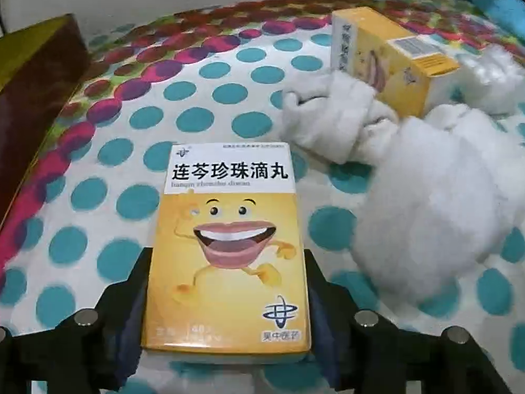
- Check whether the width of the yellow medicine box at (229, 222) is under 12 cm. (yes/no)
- yes
